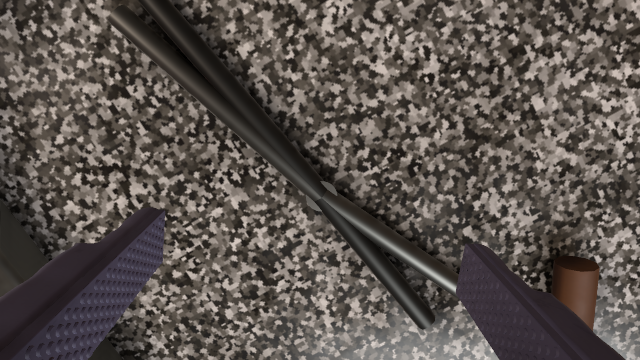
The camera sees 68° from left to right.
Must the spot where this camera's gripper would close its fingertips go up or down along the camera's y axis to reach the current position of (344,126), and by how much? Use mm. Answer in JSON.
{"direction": "up", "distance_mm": 69}

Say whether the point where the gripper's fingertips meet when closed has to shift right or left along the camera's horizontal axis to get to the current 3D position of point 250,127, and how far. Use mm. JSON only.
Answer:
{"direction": "left", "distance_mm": 44}

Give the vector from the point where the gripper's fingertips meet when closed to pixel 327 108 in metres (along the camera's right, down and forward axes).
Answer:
(0.008, -0.082, 0.129)

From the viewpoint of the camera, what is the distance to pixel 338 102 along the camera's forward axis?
335mm

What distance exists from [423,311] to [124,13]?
0.293 meters

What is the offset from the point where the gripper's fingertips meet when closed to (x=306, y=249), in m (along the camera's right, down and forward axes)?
(-0.008, 0.021, 0.153)

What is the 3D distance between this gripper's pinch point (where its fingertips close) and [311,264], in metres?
0.159

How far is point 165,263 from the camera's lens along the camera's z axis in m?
0.358

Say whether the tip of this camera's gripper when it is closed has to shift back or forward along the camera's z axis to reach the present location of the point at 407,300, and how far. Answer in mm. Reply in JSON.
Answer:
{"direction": "forward", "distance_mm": 145}

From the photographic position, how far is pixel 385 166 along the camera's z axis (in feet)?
1.134

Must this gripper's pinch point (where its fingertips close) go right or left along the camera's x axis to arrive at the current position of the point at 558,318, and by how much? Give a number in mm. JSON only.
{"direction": "right", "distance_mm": 74}

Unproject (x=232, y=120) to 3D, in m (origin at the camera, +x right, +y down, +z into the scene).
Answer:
(-0.058, -0.040, 0.318)

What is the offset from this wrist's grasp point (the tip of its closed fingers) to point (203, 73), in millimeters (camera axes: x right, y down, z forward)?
(-74, -101, 108)

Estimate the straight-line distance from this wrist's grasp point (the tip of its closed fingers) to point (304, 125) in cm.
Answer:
14.9

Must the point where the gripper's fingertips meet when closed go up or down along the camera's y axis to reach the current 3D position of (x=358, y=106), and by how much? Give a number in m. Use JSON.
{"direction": "up", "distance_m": 0.083}

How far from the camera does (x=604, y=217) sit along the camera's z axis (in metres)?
0.358

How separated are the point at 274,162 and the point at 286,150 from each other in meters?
0.012

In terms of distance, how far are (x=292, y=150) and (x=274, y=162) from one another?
0.049 ft

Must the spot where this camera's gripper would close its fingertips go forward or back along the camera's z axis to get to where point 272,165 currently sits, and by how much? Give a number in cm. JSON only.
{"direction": "forward", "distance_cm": 12.3}

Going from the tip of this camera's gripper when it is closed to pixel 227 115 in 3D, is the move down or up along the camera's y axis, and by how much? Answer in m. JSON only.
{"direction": "up", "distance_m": 0.074}
